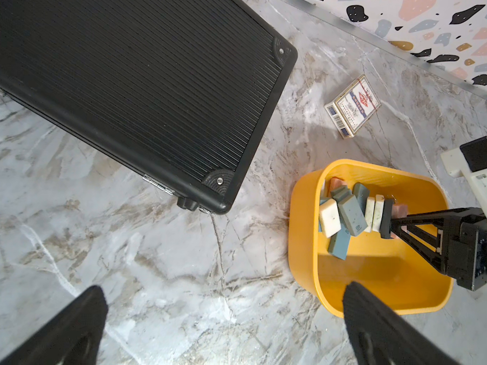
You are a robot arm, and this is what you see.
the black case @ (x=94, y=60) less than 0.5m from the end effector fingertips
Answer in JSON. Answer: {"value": true}
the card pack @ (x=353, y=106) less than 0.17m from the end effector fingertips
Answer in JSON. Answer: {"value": false}
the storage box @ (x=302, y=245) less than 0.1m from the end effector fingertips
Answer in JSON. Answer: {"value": false}
